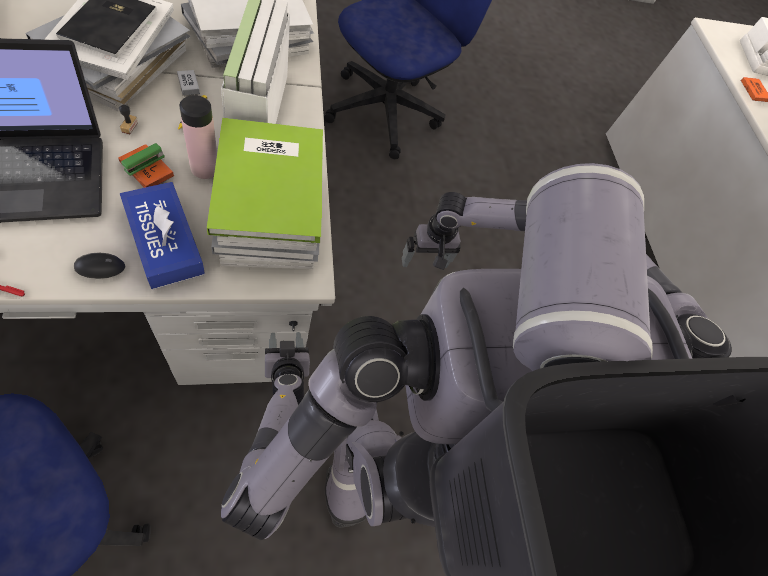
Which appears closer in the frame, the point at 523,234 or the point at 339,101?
the point at 523,234

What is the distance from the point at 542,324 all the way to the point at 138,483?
58.74 inches

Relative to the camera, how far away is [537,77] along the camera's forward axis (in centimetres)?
288.8

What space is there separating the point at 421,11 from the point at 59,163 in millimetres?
1611

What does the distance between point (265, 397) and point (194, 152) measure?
2.903 ft

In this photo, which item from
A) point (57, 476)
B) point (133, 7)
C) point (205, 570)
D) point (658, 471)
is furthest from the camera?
point (205, 570)

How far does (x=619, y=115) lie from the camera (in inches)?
113.17

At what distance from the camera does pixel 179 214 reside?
1152 millimetres

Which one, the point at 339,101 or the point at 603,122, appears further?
the point at 603,122

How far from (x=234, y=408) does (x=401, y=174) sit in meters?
1.26

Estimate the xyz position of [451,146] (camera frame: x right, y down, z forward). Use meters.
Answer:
(0.327, -0.686, 2.495)

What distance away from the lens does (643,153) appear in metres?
2.45

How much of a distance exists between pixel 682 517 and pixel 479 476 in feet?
1.14

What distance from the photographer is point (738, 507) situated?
2.003 feet

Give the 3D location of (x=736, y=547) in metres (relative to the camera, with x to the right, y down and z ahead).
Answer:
(0.417, 0.307, 0.609)

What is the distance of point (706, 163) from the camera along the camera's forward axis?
210.1 cm

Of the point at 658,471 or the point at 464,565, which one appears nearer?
the point at 464,565

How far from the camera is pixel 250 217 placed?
106.8 centimetres

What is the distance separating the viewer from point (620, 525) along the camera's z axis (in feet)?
2.17

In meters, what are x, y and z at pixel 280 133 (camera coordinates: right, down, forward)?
(-0.240, -0.358, 1.192)

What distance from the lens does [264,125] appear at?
1193 mm

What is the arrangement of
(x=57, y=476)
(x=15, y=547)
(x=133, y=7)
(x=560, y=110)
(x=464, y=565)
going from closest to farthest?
1. (x=464, y=565)
2. (x=15, y=547)
3. (x=57, y=476)
4. (x=133, y=7)
5. (x=560, y=110)

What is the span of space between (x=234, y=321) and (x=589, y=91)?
255.5cm
